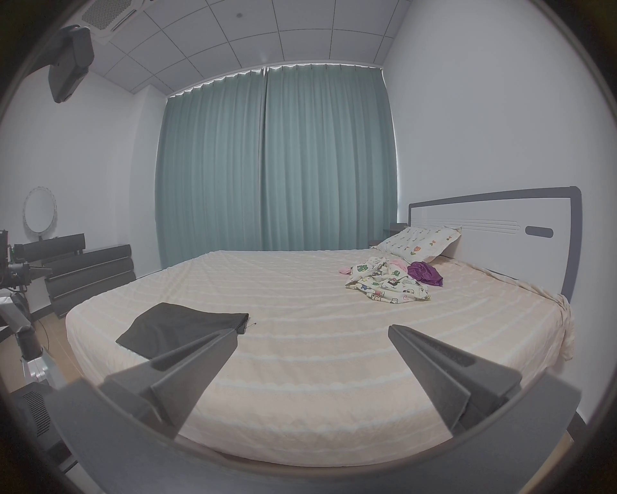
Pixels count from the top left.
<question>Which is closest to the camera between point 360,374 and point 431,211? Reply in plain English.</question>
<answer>It's point 360,374.</answer>
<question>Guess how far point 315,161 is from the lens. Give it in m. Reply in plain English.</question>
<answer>1.78 m from the camera.</answer>
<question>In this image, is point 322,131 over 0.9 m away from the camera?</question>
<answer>yes</answer>
